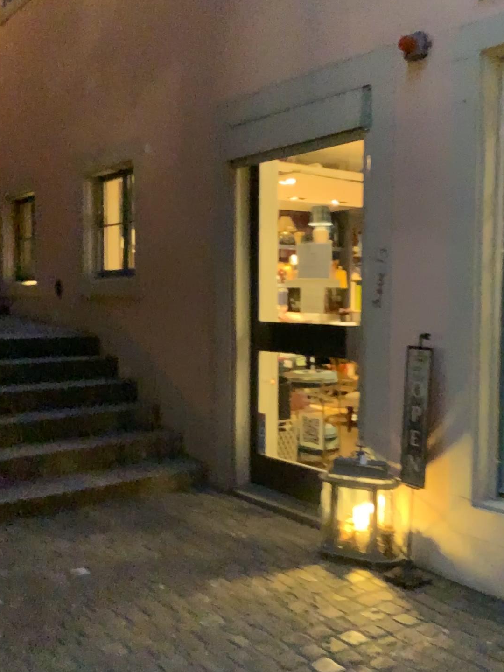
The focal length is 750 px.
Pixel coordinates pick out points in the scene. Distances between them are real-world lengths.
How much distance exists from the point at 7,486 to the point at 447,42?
11.2 feet

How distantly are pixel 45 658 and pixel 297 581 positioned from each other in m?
1.18

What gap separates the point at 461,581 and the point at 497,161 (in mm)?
1914

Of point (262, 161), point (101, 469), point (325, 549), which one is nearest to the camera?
point (325, 549)

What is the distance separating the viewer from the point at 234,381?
4.85m

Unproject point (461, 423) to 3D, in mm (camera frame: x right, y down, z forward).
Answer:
(981, 411, 3495)

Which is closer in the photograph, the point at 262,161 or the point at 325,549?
the point at 325,549

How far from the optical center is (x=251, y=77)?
4.62 meters

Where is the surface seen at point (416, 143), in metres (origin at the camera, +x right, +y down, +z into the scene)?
(0.80, -0.93, 3.61)

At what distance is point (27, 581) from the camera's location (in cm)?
335

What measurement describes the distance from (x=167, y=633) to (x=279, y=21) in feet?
11.1

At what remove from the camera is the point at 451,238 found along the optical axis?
3.47m

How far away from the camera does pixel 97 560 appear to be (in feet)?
11.9

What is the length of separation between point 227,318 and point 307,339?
61cm

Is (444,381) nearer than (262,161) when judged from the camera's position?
Yes

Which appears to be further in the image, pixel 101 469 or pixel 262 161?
pixel 101 469

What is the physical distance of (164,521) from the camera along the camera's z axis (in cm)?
424

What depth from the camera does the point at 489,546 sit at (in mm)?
3357

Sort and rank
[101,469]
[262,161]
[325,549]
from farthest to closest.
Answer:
1. [101,469]
2. [262,161]
3. [325,549]

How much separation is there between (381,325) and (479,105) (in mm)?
1153

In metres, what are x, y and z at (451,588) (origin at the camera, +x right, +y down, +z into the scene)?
(0.91, 1.15, 3.42)

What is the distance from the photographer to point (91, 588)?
3.29 m

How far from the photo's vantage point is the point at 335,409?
14.3ft
